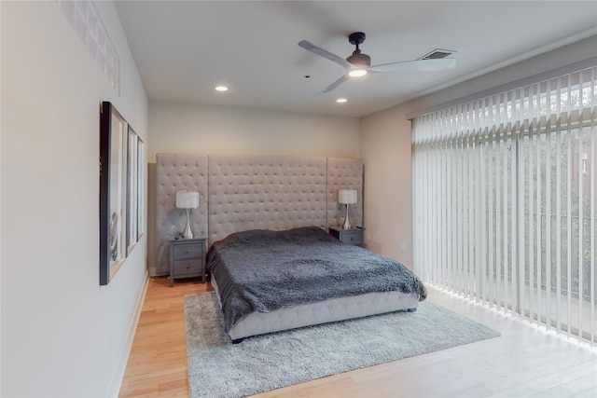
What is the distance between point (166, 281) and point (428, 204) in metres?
3.80

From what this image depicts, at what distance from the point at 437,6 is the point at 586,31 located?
1.36m

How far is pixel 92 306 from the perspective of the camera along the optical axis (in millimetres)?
1519

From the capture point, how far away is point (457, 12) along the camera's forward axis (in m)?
2.20

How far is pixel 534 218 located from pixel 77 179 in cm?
361

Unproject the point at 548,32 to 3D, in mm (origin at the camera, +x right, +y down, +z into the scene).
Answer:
(2017, -1350, 2455)

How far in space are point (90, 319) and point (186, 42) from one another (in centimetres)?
227

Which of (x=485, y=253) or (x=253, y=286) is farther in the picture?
(x=485, y=253)

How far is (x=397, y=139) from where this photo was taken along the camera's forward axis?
468 cm

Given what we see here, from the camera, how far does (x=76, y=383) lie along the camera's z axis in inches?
50.1

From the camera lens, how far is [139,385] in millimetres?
2066

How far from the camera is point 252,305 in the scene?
2.56 m

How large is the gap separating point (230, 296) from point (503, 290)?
9.34 ft

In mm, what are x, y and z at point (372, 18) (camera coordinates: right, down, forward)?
(549, -1340, 2250)

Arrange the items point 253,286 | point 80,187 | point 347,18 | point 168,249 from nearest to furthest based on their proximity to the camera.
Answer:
point 80,187 → point 347,18 → point 253,286 → point 168,249

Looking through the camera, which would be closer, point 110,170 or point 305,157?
point 110,170

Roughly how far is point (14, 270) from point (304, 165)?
4.37 metres

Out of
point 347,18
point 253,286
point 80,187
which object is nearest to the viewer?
point 80,187

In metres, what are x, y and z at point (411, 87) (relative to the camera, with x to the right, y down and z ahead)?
(1.43, -1.41, 3.82)

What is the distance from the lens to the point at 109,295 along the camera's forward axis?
1878mm

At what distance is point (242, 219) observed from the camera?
4703mm

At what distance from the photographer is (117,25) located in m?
2.15

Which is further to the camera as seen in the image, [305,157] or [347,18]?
[305,157]
